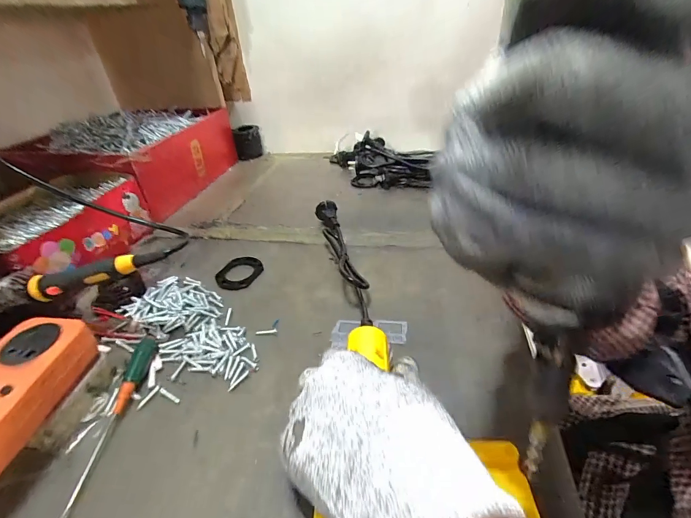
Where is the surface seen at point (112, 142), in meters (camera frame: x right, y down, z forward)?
(-0.382, -0.191, 0.578)

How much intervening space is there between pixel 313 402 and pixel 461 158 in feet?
0.504

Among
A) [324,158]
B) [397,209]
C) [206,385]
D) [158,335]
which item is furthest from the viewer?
[324,158]

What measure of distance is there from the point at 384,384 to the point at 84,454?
0.782ft

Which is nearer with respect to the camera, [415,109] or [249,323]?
[249,323]

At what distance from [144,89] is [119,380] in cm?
62.6

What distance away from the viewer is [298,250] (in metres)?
0.475

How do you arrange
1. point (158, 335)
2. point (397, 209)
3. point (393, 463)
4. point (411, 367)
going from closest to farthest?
1. point (393, 463)
2. point (411, 367)
3. point (158, 335)
4. point (397, 209)

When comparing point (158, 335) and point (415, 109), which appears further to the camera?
point (415, 109)

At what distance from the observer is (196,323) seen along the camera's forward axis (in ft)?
1.214

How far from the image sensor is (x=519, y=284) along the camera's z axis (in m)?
0.134

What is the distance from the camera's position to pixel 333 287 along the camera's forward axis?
1.324 feet

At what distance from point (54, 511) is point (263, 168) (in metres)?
0.606

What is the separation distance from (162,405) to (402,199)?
0.438 meters

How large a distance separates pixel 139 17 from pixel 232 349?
578 mm

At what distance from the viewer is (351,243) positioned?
0.481 metres

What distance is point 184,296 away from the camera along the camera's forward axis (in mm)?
403

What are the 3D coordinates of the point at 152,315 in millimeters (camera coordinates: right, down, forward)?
(-208, 61, 381)

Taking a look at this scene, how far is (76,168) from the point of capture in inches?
21.18

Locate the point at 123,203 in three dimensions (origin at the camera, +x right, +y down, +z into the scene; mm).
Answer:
(-308, -76, 490)

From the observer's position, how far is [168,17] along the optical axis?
560 mm

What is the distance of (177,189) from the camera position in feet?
1.995

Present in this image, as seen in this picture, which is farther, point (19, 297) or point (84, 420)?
point (19, 297)
